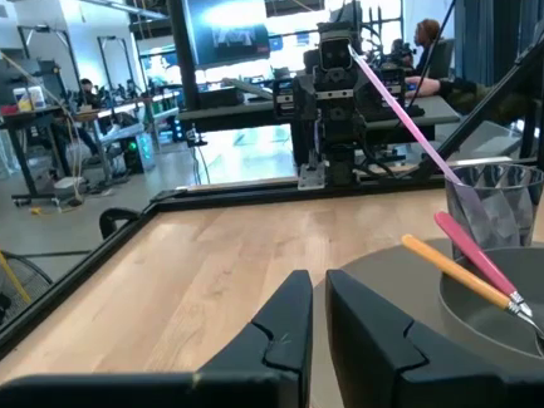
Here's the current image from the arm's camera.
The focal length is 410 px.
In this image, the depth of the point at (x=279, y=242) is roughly 23.4 inches.
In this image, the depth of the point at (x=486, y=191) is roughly 14.5 inches.
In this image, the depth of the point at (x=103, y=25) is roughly 198.9 inches.
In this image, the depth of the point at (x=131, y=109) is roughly 192.7 inches.
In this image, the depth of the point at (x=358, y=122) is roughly 27.8 inches.
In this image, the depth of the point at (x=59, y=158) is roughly 173.4 inches.
